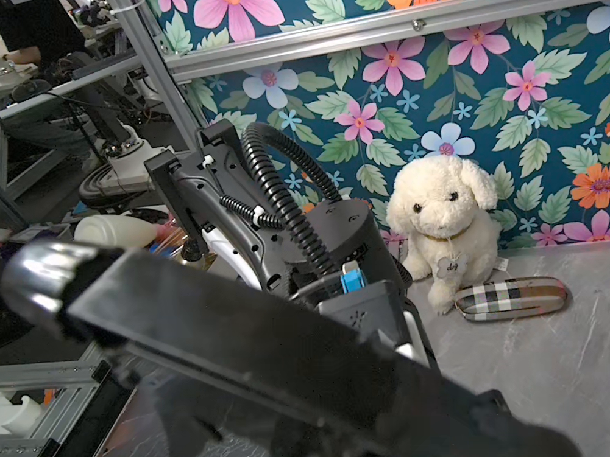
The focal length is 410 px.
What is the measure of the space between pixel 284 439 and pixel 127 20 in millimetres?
652

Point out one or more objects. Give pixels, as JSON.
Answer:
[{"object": "person", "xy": [21, 22]}]

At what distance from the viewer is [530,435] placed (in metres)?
0.06

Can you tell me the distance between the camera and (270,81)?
62.9cm

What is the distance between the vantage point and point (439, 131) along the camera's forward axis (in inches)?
23.77

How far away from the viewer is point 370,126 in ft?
2.06

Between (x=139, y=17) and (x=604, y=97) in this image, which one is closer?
(x=604, y=97)

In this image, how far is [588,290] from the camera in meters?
0.56

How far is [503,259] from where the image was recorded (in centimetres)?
65.1

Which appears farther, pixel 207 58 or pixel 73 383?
pixel 73 383

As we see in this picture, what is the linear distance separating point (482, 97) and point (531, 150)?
0.12 metres

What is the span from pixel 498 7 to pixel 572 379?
45.3 centimetres

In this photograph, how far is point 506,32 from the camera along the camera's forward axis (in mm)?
492

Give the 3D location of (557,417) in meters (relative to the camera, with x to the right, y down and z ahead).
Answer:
(0.311, 0.218, 0.460)

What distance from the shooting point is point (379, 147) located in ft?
2.12

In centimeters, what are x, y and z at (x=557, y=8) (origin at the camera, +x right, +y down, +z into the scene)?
(29.7, -24.3, 42.4)

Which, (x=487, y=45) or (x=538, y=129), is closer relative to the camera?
(x=487, y=45)

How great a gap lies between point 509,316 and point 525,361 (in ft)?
0.22
